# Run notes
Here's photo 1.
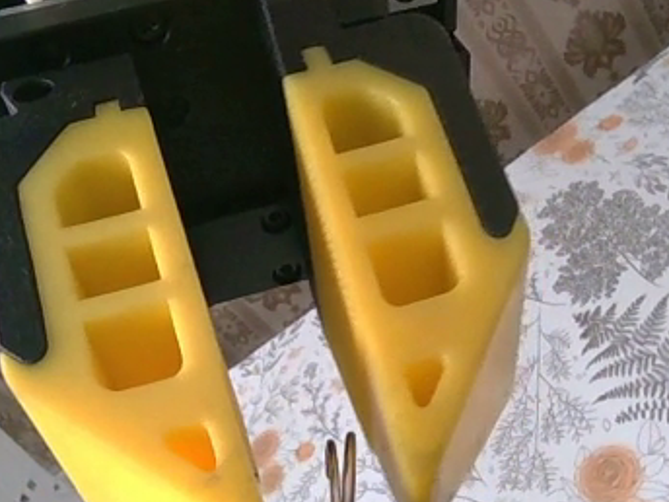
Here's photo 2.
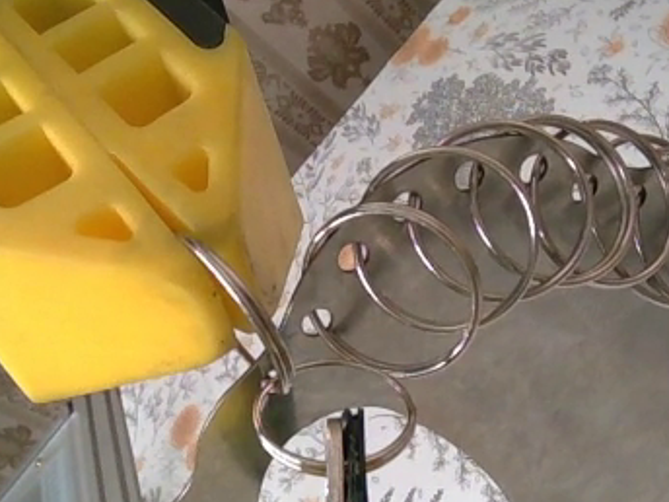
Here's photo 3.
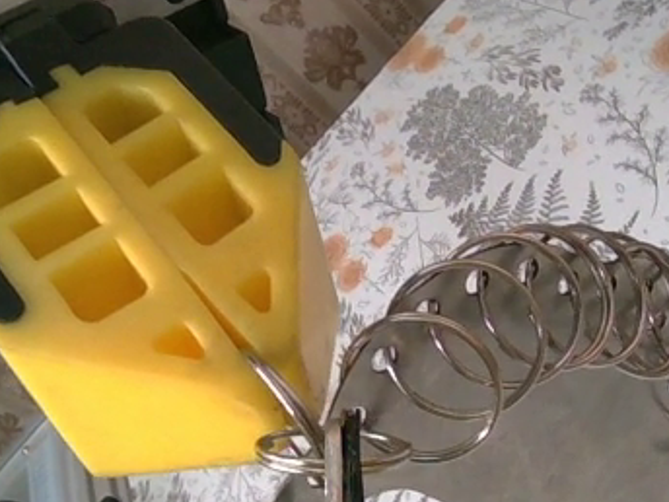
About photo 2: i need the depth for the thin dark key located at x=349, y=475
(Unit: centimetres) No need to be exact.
around 8 cm

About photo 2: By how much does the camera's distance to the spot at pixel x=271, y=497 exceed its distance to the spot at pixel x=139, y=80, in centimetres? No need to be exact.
around 43 cm

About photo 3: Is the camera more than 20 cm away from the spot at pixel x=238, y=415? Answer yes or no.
no

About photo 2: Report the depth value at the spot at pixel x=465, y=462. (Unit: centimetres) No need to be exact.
around 43 cm

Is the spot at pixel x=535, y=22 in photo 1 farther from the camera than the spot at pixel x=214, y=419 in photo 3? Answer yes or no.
yes

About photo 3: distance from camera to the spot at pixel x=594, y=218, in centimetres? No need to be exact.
around 48 cm

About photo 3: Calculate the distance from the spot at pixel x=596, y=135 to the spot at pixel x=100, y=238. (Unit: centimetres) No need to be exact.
around 46 cm

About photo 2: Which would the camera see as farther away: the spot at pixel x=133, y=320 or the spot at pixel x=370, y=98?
the spot at pixel x=370, y=98

